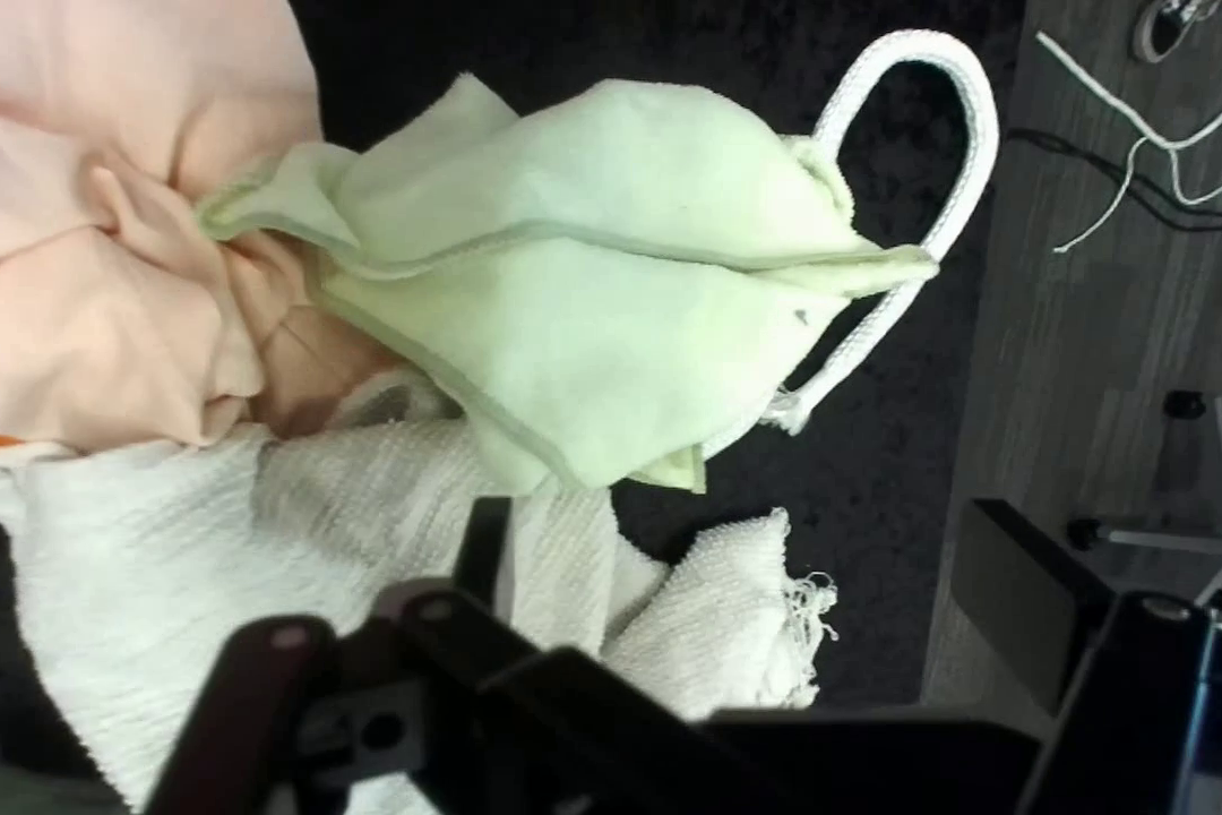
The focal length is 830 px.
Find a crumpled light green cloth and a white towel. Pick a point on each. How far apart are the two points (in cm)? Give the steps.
Crumpled light green cloth: pixel (578, 306), depth ≈ 24.6 cm
White towel: pixel (160, 554), depth ≈ 22.6 cm
Offset across the image ≈ 13.4 cm
Depth offset = 24.6 - 22.6 = 2.0 cm
Total distance = √(offset across the image² + depth offset²) = √(13.4² + 2.0²) = 13.5 cm
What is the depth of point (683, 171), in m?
0.257
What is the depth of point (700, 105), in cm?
26.0
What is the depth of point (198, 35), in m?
0.253
